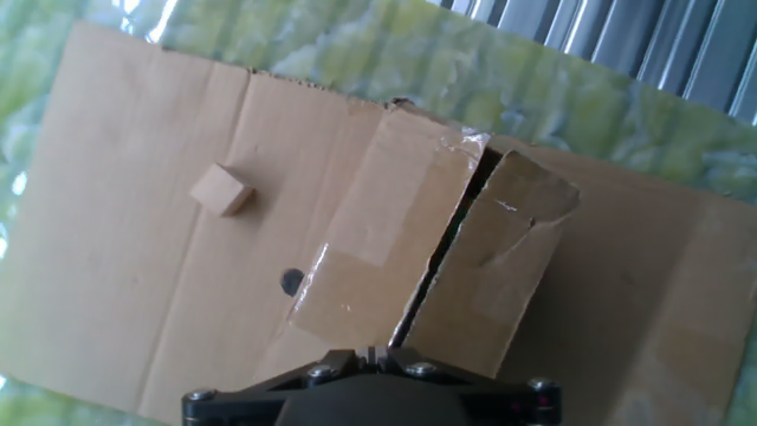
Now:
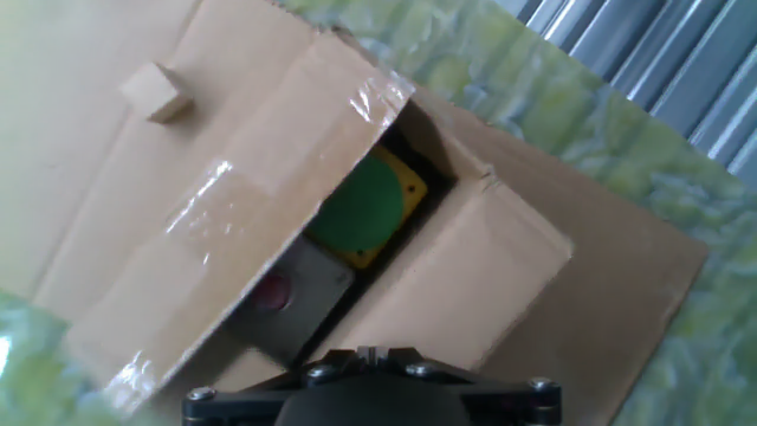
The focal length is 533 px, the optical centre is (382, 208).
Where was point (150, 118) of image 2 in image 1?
[222, 214]
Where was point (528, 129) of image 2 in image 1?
[571, 140]
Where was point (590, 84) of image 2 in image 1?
[620, 84]
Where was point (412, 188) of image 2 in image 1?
moved
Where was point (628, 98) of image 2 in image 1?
[659, 88]
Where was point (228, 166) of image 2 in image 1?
[325, 244]
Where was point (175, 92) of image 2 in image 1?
[241, 186]
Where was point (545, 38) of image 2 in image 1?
[565, 52]
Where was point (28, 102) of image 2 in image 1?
[105, 227]
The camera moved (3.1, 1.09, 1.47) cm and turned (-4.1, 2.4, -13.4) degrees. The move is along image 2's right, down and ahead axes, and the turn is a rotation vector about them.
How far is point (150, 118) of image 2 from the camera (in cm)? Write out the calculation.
Same point in image 1: (222, 214)
Lens distortion: small
Corrected for the turn = (222, 214) rotated by (4.1, -2.4, 13.4) degrees = (204, 135)
Shift in x = 204 - 150 = 54 px
Pixels from centre = 204 - 382 = -178 px
Depth = (focal length * move right - pixels from centre * move ahead) / shift = (533 * 3.1 - (-178) * 1.47) / 54 = (1652.3 - (-261.66)) / 54 = 1913.96 / 54 = 35.4 cm
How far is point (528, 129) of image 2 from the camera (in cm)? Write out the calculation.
Same point in image 1: (571, 140)
Lens distortion: small
Corrected for the turn = (571, 140) rotated by (4.1, -2.4, 13.4) degrees = (563, 146)
Shift in x = 563 - 528 = 35 px
Pixels from centre = 563 - 382 = 181 px
Depth = (focal length * move right - pixels from centre * move ahead) / shift = (533 * 3.1 - 181 * 1.47) / 35 = (1652.3 - 266.07) / 35 = 1386.23 / 35 = 39.6 cm
